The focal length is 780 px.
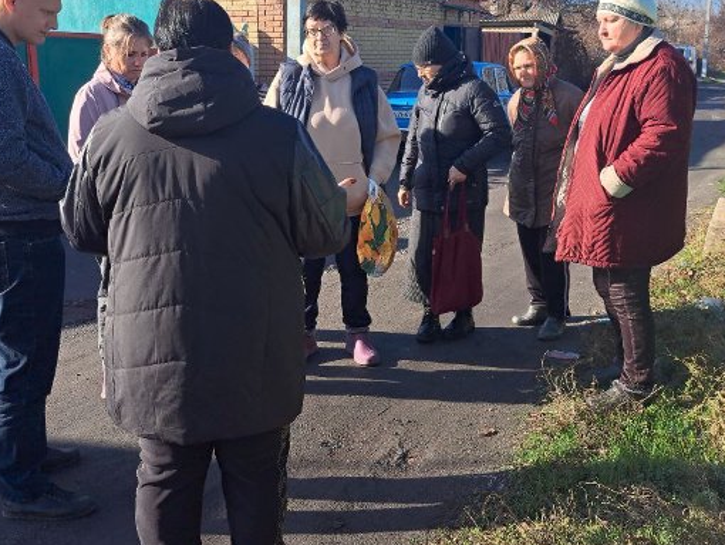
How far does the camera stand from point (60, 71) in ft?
29.8

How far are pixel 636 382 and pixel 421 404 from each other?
1.04 metres

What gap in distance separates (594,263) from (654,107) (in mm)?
735

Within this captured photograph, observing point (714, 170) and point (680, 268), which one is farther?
point (714, 170)

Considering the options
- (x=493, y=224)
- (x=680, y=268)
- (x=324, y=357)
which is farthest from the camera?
(x=493, y=224)

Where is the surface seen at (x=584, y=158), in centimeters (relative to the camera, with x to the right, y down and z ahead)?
(103, -53, 355)

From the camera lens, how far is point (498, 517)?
9.57ft

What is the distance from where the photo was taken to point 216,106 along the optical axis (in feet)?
6.44

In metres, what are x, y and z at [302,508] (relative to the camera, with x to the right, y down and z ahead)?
(-0.24, 0.92, 3.13)

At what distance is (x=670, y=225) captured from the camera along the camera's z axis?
3.51m

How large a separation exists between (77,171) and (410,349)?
287 cm

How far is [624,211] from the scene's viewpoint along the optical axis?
344 centimetres

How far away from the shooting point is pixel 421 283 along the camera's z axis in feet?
15.0

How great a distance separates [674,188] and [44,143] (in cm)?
266

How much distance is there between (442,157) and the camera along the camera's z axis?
14.3ft

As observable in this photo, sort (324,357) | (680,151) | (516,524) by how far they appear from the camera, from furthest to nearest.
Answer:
(324,357)
(680,151)
(516,524)

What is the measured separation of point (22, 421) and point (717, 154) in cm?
1448

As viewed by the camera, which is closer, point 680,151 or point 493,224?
point 680,151

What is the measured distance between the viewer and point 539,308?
16.6ft

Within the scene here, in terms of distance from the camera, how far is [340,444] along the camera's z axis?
3606 mm

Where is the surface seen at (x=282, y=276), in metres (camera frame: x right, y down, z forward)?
(-0.22, 0.01, 2.16)

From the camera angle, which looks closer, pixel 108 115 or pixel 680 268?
pixel 108 115

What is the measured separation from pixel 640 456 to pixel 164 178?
2.30 meters
